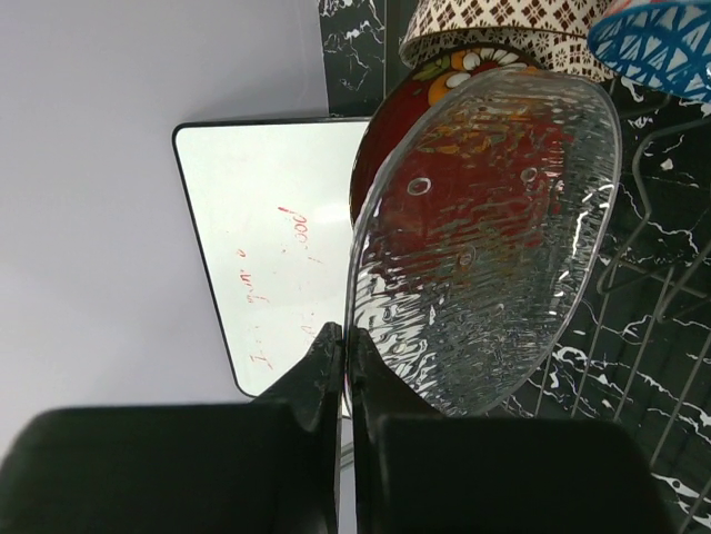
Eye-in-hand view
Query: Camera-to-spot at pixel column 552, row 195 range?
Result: The spot at pixel column 552, row 195 sits about 16.9 centimeters away.
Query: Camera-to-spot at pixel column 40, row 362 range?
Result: The spot at pixel column 40, row 362 sits about 53.1 centimeters away.
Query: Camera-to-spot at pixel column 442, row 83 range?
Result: The spot at pixel column 442, row 83 sits about 24.6 centimeters away.
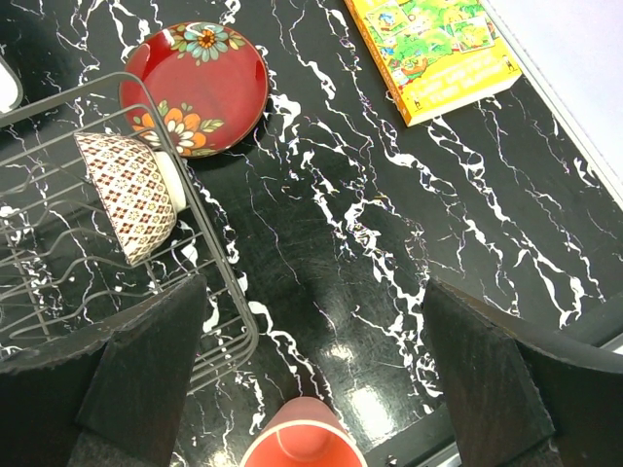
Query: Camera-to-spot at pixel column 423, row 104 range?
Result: The spot at pixel column 423, row 104 sits about 39.8 centimeters away.
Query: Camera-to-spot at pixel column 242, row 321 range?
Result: The spot at pixel column 242, row 321 sits about 37.7 centimeters away.
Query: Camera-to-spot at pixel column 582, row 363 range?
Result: The spot at pixel column 582, row 363 sits about 6.6 centimeters away.
